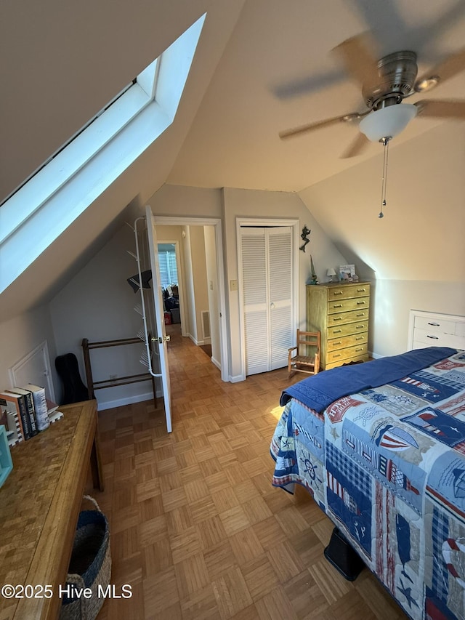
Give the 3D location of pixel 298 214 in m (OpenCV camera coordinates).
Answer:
(0.87, -1.25, 3.32)

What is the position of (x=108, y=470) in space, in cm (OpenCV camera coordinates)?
(-94, 122, 193)

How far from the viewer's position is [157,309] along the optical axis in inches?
84.1

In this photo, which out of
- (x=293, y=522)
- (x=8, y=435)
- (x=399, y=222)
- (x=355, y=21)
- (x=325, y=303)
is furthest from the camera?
(x=325, y=303)

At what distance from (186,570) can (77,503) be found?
76cm

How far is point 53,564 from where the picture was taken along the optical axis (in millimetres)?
717

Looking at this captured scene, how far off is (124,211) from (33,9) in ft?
6.10

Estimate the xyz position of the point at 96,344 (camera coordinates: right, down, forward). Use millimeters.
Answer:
(-1367, 343, 2553)

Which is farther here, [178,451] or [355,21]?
[178,451]

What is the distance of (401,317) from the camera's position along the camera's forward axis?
331cm

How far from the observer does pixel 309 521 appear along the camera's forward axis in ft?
4.94

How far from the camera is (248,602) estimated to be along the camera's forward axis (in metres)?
1.15

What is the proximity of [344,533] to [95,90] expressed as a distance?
6.26 feet

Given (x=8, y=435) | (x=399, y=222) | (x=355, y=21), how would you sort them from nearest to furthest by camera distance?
(x=355, y=21)
(x=8, y=435)
(x=399, y=222)

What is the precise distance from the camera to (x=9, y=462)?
3.43 ft

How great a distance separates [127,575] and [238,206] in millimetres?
3094

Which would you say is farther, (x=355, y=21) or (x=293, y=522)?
(x=293, y=522)

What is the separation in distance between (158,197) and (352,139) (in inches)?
72.2

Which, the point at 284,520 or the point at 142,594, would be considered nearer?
the point at 142,594

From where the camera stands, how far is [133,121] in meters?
1.31

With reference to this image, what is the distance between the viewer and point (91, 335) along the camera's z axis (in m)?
2.60

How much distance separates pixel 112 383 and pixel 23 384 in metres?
1.21

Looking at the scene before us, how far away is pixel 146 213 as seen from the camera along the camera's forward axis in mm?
2020
